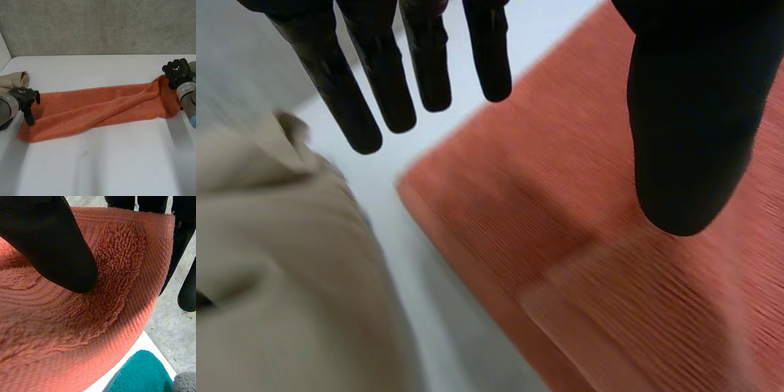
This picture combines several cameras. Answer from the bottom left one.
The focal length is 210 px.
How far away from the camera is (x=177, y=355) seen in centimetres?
50.4

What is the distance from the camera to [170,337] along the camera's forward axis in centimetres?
50.7

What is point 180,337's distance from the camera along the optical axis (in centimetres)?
49.8

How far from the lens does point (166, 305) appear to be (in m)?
0.504

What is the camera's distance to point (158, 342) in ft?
1.703

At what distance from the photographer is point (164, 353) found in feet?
1.691
